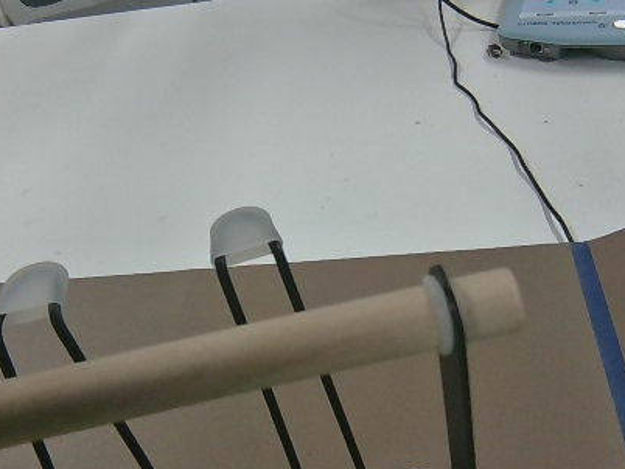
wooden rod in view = yes
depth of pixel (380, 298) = 153 millimetres
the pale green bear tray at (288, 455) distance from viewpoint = can't see any pale green bear tray
